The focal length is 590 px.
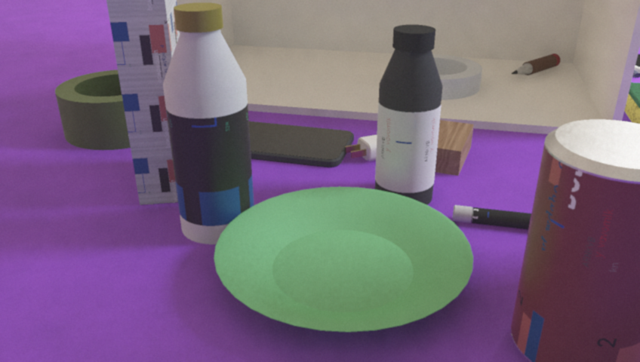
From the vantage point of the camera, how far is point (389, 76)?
42.6 centimetres

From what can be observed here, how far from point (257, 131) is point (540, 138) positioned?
0.929ft

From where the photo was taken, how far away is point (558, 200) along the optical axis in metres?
0.267

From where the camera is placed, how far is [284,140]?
564mm

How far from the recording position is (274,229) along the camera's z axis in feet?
1.359

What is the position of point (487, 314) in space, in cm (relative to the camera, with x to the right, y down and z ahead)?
(9.9, 7.9, 34.8)

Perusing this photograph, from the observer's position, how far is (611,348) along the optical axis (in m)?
0.281

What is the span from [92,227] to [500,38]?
60.3cm

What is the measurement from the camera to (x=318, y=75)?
29.80 inches

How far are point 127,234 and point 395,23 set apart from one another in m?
0.540

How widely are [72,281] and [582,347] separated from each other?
302mm

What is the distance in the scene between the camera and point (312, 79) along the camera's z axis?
739 mm

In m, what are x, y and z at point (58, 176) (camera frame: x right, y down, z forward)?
(-0.230, -0.004, 0.516)

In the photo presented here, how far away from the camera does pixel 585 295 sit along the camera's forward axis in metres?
0.272

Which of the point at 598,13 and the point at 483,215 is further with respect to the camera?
the point at 598,13

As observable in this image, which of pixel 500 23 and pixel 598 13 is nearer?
pixel 598 13

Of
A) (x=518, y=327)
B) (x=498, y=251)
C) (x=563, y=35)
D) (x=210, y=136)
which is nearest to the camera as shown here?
(x=518, y=327)
